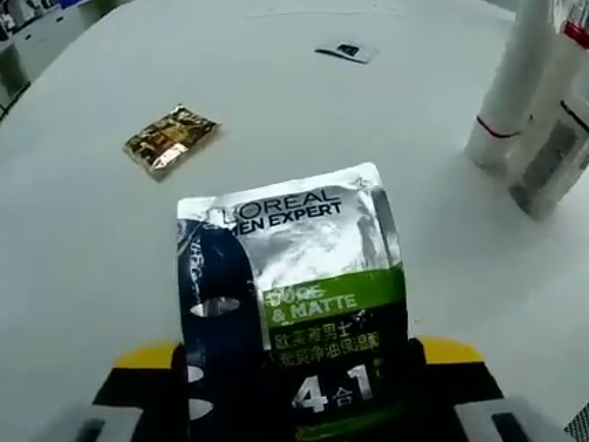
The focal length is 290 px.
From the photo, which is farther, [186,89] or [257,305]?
[186,89]

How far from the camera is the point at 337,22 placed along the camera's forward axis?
13.92 inches

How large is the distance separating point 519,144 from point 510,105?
0.07 m

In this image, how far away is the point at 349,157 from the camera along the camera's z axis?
0.19 meters

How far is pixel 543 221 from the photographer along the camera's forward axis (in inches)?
6.13

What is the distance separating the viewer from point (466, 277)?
0.14m

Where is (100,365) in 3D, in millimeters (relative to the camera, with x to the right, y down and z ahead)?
(-100, 76, 112)

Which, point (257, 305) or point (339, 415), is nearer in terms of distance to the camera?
point (339, 415)

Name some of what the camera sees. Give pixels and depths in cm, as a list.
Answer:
- small dark card (346,52): 28.5 cm
- small gold foil packet (169,139): 20.4 cm
- round white table (58,213): 16.7 cm

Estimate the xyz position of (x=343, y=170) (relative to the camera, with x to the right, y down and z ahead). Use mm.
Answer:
(31, -32, 181)

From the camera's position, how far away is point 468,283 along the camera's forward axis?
0.14 m

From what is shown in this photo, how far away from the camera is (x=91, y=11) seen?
143.9 cm

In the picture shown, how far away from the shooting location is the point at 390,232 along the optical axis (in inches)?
6.06

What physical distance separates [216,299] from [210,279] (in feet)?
0.04

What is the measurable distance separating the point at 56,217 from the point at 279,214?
172 millimetres

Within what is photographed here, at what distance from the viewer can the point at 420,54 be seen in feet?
0.97

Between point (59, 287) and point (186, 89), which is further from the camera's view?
point (186, 89)

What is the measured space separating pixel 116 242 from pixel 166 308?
5.8 cm
